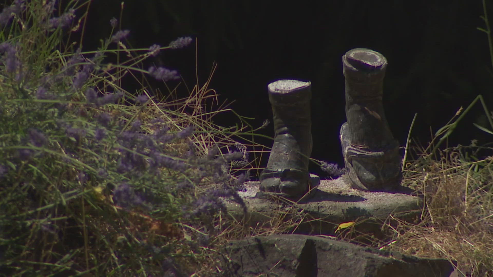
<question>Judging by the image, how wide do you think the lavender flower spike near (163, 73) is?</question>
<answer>0.02 metres</answer>
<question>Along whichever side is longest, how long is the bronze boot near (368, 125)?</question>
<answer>0.36 metres</answer>
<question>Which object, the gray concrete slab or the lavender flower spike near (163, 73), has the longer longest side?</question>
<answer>the gray concrete slab</answer>
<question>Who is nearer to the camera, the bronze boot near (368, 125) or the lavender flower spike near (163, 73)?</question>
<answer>the lavender flower spike</answer>
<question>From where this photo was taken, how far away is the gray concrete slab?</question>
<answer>2.35 metres</answer>
